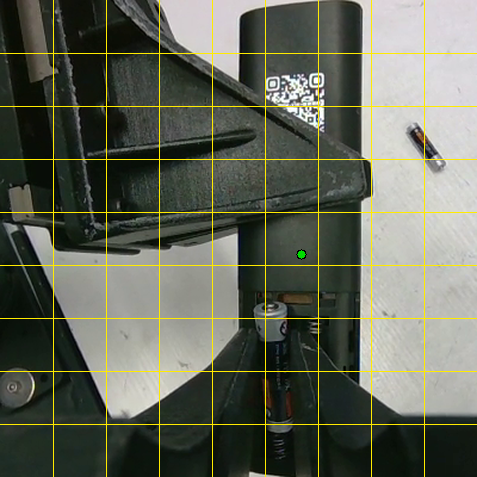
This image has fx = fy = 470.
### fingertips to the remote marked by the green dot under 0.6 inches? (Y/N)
N

